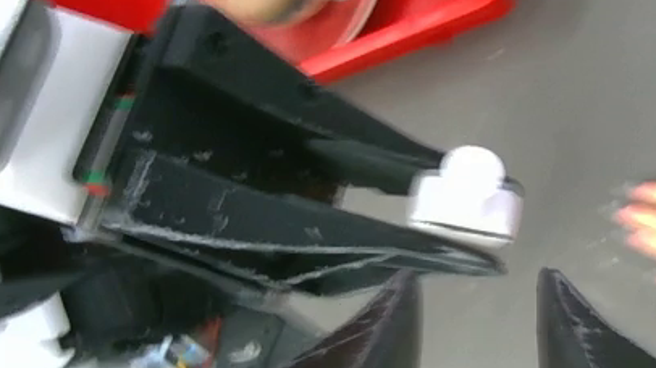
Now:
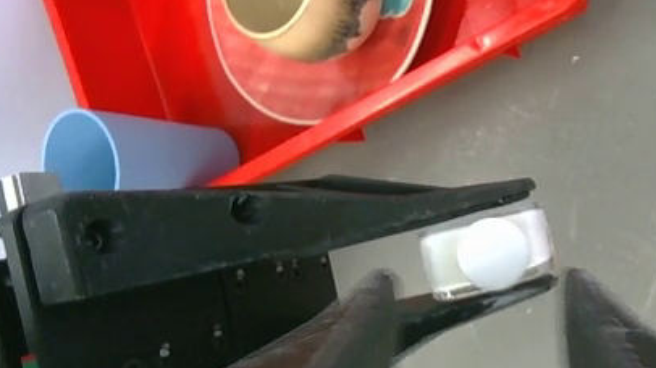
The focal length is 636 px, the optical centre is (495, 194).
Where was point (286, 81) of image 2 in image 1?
hidden
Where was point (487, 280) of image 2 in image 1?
moved
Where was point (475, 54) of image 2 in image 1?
[407, 33]
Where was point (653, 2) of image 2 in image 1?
[568, 13]
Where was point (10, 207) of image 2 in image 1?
moved
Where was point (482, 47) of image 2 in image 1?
[413, 28]
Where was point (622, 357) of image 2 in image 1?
on the gripper
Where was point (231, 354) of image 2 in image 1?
moved
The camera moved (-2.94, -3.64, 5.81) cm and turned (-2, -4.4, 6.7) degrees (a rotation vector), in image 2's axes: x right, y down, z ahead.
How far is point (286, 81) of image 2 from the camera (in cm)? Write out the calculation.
Match in image 1: hidden, so can't triangulate
Depth by eye: about 51.5 cm
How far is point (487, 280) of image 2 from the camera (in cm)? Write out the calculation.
Match in image 1: it moved, so can't triangulate
Depth by eye: about 16.9 cm
